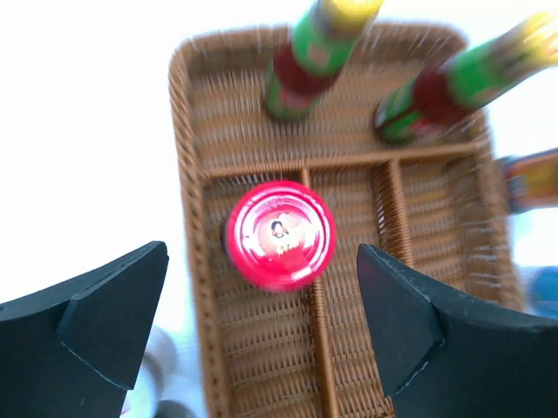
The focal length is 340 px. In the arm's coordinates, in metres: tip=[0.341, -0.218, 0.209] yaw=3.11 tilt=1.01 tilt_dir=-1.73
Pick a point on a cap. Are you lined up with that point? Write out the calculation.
Cap: pixel (280, 228)
Spot straight below the gripper: (246, 250)
Gap right in the image ~ 0.021 m
Gap up in the image ~ 0.014 m
Image right, in the arm's axes = (cos(yaw), sin(yaw)) = (cos(3.11), sin(3.11)) = (-1.000, 0.032)
Image up, in the arm's axes = (-sin(yaw), cos(yaw)) = (-0.032, -1.000)
Move = gap right * image right + gap up * image up = 0.021 * (-1.000, 0.032) + 0.014 * (-0.032, -1.000) = (-0.021, -0.013) m
Goal = tip + move = (0.341, -0.218) + (-0.021, -0.013) = (0.320, -0.231) m
Length of the move = sqrt((-0.021)**2 + (-0.013)**2) = 0.025 m
Lined up (within 0.02 m)? 0.025 >= 0.02, so no
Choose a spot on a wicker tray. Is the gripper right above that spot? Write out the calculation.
Wicker tray: pixel (291, 354)
Spot straight below the gripper: (246, 250)
Gap right in the image ~ 0.062 m
Gap up in the image ~ -0.101 m
Image right, in the arm's axes = (cos(yaw), sin(yaw)) = (cos(3.11), sin(3.11)) = (-1.000, 0.032)
Image up, in the arm's axes = (-sin(yaw), cos(yaw)) = (-0.032, -1.000)
Move = gap right * image right + gap up * image up = 0.062 * (-1.000, 0.032) + (-0.101) * (-0.032, -1.000) = (-0.059, 0.103) m
Goal = tip + move = (0.341, -0.218) + (-0.059, 0.103) = (0.282, -0.115) m
Length of the move = sqrt((-0.059)**2 + 0.103**2) = 0.119 m
Lined up (within 0.02 m)? 0.119 >= 0.02, so no
